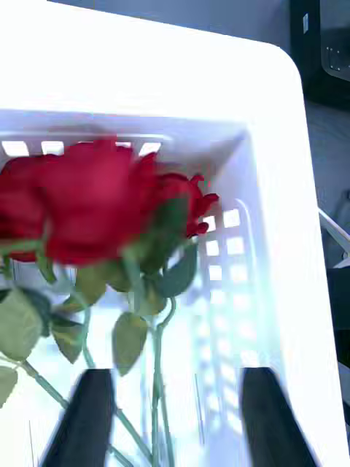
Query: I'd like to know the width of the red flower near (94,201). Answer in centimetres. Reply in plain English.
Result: Measured across, the red flower near (94,201) comes to 6.1 centimetres.
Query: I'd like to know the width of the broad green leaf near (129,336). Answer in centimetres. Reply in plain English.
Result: Measured across, the broad green leaf near (129,336) comes to 3.0 centimetres.
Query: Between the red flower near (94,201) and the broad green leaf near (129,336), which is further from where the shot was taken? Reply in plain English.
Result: In terms of distance to the camera, between the broad green leaf near (129,336) and the red flower near (94,201) the larger belongs to the broad green leaf.
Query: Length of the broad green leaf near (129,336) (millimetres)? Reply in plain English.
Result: A ruler laid along the broad green leaf near (129,336) would read about 53 millimetres.
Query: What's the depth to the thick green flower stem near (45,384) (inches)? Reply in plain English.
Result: Along the camera's viewing axis, the thick green flower stem near (45,384) is 9.9 inches out.
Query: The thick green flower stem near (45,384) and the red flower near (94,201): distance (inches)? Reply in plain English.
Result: The straight-line distance between the thick green flower stem near (45,384) and the red flower near (94,201) is 7.5 inches.
